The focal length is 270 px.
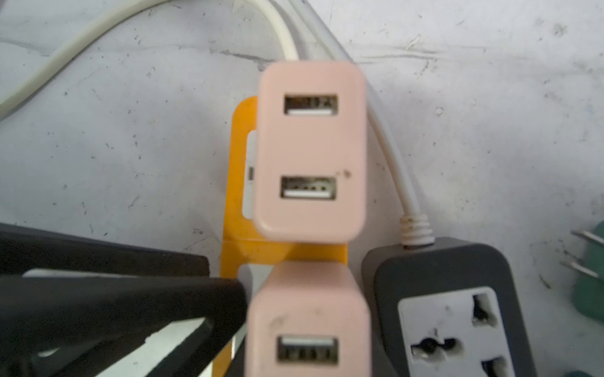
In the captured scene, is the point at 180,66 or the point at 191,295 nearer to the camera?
the point at 191,295

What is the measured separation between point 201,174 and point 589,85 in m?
0.20

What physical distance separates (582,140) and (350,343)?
5.93 inches

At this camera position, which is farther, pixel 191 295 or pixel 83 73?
pixel 83 73

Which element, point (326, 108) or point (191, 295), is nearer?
point (326, 108)

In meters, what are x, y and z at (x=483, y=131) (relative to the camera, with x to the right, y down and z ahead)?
(0.089, -0.026, 0.132)

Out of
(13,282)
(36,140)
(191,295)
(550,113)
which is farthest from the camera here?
(36,140)

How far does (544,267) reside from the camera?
4.82 inches

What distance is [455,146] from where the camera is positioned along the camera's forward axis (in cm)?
13.2

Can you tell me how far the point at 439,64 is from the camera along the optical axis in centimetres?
13.7

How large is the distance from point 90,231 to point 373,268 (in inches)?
5.71

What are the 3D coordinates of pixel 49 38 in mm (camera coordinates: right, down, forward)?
(-153, -85, 164)

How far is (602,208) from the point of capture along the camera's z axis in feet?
0.40

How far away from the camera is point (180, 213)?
5.61 inches

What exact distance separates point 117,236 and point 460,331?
0.16 m

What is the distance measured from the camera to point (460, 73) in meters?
0.14

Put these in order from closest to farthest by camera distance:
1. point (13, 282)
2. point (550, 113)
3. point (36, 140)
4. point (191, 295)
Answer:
point (13, 282) < point (191, 295) < point (550, 113) < point (36, 140)

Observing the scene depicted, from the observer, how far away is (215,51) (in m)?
0.15

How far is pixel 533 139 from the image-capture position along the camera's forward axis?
0.13 meters

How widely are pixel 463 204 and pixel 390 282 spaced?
5.9cm

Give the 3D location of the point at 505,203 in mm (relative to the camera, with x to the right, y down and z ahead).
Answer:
(95, 6, 127)

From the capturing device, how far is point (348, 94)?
0.06 metres

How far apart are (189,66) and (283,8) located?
0.06 meters
